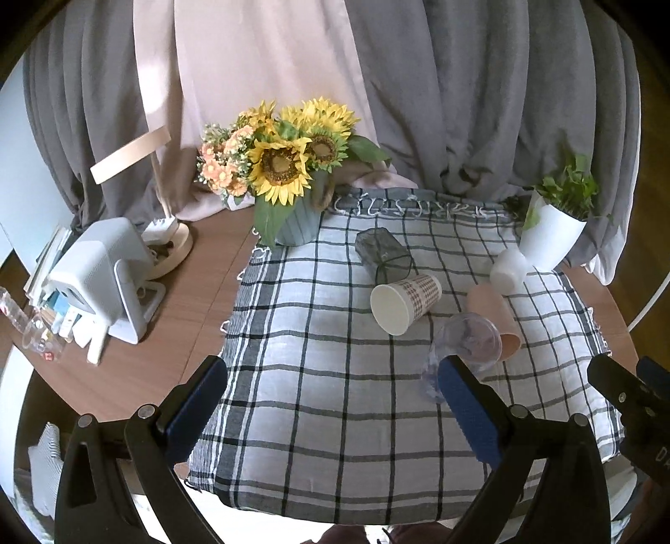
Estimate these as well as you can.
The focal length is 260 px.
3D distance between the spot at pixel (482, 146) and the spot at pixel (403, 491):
614 mm.
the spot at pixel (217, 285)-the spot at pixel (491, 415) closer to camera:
The spot at pixel (491, 415).
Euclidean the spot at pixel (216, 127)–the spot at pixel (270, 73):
215 mm.
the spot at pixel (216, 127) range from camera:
284 mm.
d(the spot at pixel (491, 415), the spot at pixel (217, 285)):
468 mm.
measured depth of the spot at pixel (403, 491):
212 mm.
